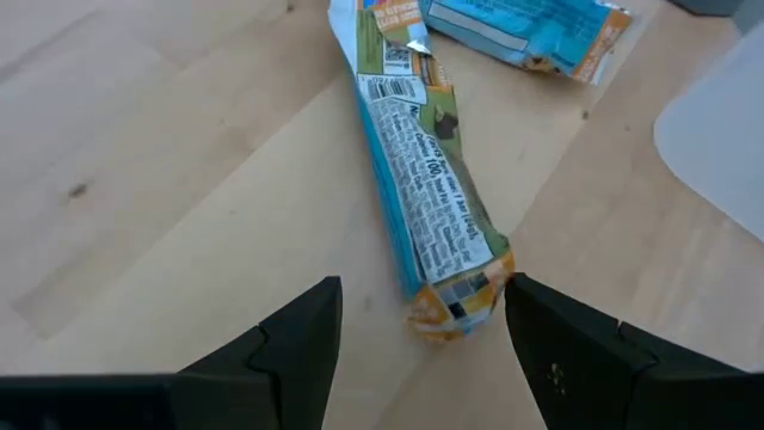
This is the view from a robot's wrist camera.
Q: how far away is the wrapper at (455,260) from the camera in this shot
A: 4.4 inches.
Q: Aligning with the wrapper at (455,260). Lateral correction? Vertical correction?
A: Right 0.4 inches, up 0.2 inches.
